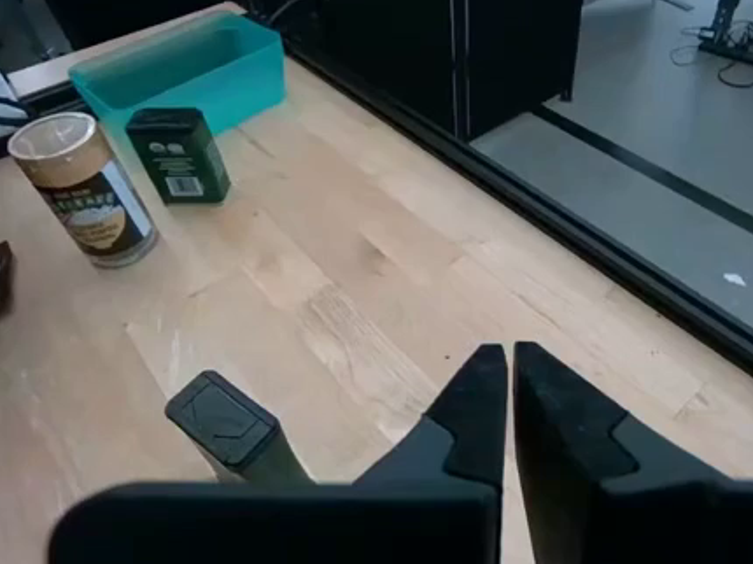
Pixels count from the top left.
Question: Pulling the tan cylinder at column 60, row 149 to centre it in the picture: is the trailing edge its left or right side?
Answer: left

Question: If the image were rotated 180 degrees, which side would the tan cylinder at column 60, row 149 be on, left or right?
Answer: right

